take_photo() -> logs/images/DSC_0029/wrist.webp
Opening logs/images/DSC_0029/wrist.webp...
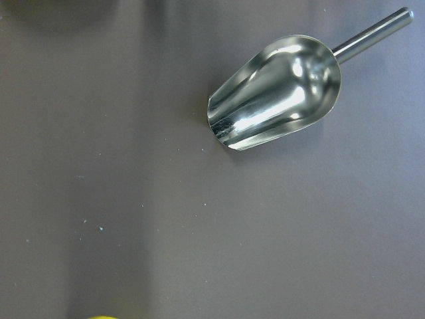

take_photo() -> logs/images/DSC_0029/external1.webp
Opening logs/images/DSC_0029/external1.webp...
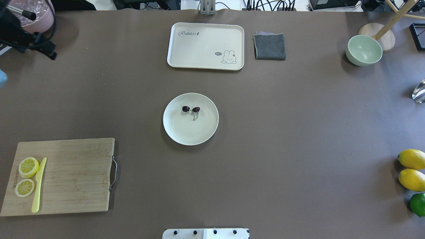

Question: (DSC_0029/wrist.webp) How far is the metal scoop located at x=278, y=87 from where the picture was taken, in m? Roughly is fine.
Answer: 0.34 meters

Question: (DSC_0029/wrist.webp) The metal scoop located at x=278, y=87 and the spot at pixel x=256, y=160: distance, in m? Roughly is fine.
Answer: 0.09 meters

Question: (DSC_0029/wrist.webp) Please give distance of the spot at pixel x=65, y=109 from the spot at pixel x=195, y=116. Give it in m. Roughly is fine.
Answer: 0.15 meters

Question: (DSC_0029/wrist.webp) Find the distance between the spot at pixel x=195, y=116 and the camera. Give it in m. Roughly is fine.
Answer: 0.35 meters

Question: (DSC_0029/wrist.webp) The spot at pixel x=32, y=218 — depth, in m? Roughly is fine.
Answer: 0.34 meters

